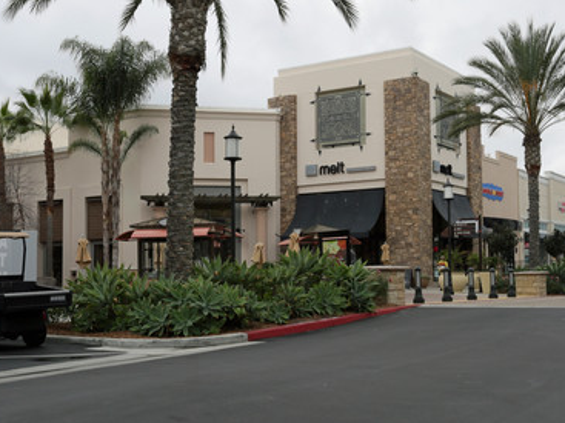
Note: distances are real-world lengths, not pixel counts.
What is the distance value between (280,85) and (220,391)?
33.9 m

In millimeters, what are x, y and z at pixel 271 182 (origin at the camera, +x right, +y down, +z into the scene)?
(-549, -1511, 39684)

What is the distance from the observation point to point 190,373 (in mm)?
9726

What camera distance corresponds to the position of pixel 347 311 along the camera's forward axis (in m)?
18.3

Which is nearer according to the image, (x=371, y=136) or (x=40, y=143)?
(x=371, y=136)

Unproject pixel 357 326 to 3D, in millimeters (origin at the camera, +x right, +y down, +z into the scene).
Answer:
(1610, 2460, 16329)

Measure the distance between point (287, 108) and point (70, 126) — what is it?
11011 mm

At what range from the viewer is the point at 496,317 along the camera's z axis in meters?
17.0

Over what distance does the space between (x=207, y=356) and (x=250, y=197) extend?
2678 cm

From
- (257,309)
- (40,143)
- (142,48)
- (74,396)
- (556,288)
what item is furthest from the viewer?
(40,143)

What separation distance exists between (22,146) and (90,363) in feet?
138

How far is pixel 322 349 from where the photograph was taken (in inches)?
483

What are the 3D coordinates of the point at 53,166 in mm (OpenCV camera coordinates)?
(-11127, -2169, 37614)

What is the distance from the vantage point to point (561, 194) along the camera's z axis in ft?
201

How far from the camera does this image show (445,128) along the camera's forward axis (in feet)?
130

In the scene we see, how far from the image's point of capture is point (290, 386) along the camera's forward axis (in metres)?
8.50

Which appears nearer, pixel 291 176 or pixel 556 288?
pixel 556 288

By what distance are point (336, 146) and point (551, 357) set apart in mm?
28862

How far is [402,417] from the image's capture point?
268 inches

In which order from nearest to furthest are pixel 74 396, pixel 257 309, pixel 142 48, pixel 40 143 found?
pixel 74 396, pixel 257 309, pixel 142 48, pixel 40 143

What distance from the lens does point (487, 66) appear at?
29942 millimetres

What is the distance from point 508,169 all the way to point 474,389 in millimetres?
43167

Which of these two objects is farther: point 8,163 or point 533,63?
point 8,163
